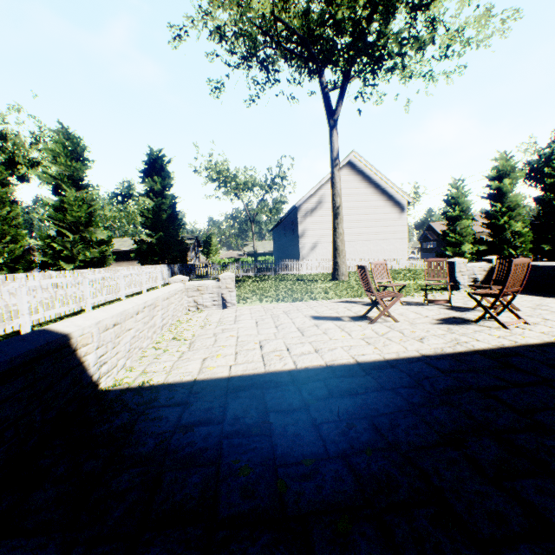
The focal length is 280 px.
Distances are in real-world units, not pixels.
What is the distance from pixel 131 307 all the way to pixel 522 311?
7239 mm

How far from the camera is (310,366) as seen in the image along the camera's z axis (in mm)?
3430

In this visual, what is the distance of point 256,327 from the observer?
5.59m

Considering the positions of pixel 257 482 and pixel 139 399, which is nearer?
pixel 257 482

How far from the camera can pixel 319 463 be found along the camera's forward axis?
71.3 inches

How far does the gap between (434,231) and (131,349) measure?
8518 centimetres

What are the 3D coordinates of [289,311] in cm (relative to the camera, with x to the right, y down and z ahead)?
(30, 87, 702)

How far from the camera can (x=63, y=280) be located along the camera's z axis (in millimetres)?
7781

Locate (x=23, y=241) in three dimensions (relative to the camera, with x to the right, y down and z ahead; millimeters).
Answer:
(-21595, -3064, 23625)

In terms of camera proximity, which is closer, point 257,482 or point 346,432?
point 257,482

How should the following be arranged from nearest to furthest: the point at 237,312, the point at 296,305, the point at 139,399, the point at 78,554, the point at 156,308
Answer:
the point at 78,554 → the point at 139,399 → the point at 156,308 → the point at 237,312 → the point at 296,305

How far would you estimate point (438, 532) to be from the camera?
1.32m

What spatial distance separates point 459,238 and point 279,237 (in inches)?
819

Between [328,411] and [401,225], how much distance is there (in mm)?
26315

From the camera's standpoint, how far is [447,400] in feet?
8.14

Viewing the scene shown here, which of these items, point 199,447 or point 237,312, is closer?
point 199,447

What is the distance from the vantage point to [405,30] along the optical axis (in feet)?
55.8

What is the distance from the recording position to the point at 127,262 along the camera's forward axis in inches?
1750

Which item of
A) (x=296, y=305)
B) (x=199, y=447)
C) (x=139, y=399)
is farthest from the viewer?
(x=296, y=305)

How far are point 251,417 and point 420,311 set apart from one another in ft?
16.6

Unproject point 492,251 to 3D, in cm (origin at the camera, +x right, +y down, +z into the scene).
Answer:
(2031, -241, 2616)

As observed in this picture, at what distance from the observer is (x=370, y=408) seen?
241 centimetres

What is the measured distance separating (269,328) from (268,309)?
2.11 metres
